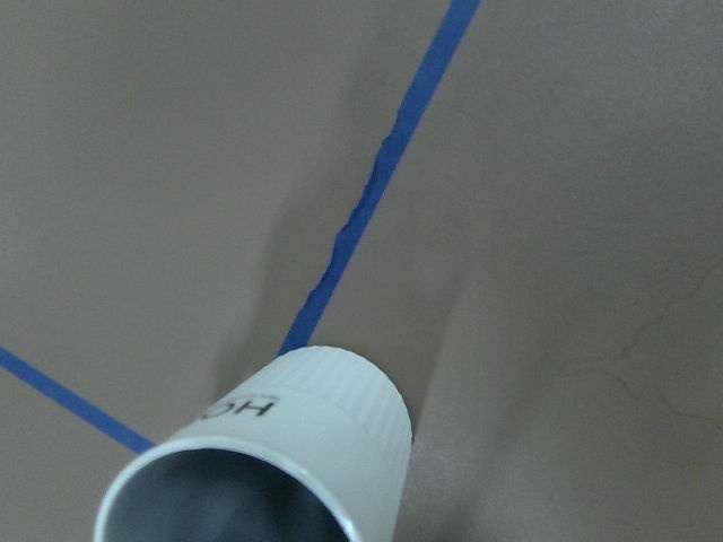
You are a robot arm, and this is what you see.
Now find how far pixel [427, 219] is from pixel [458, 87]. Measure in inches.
The 3D distance between pixel [458, 87] and pixel [427, 219] comes to 2.2 in.

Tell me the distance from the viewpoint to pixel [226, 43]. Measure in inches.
In this image, the depth of pixel [226, 43] is roughly 9.3 in.

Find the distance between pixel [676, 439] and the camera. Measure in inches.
Pixel [676, 439] sits 8.4 in from the camera.

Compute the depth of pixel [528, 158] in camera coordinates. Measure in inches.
Pixel [528, 158] lies at roughly 8.4 in from the camera.

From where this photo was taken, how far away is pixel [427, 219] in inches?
Pixel [427, 219] lies at roughly 8.8 in from the camera.

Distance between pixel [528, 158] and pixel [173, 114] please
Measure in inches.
Pixel [528, 158] and pixel [173, 114] sit about 6.4 in from each other.

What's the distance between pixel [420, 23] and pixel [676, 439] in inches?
The estimated distance from pixel [676, 439] to pixel [420, 23] is 7.9 in.

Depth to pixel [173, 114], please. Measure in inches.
Pixel [173, 114] sits 9.6 in from the camera.

